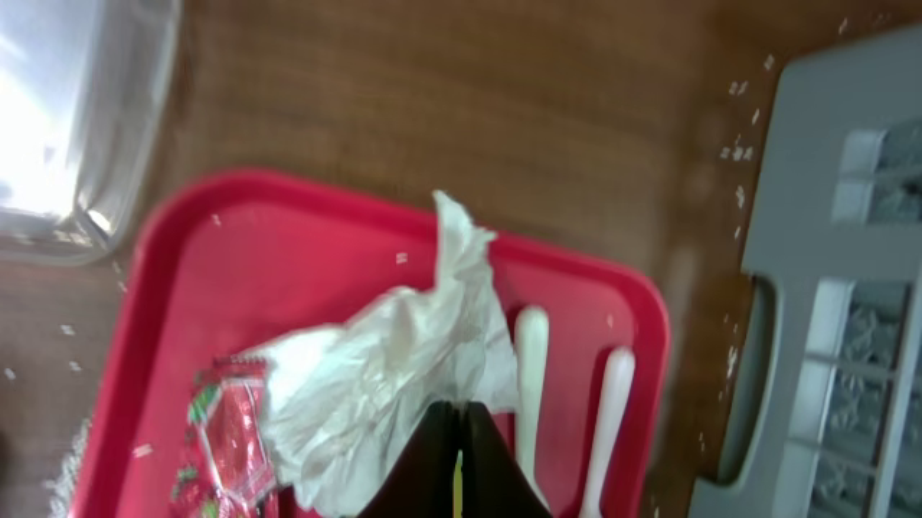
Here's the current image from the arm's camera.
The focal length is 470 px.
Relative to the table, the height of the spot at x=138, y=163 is 0.0 centimetres.
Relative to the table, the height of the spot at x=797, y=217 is 3.8 centimetres.
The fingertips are 16.7 centimetres off the table.
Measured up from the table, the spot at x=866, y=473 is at 9.1 centimetres.
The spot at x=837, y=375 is 6.9 centimetres above the table.
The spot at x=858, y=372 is 8.0 centimetres above the table.
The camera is 25.6 centimetres above the table.
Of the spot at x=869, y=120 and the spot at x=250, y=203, the spot at x=869, y=120 is higher.
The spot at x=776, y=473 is 5.2 centimetres above the table.
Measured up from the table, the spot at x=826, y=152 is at 5.0 centimetres.
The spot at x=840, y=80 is 5.2 centimetres above the table.
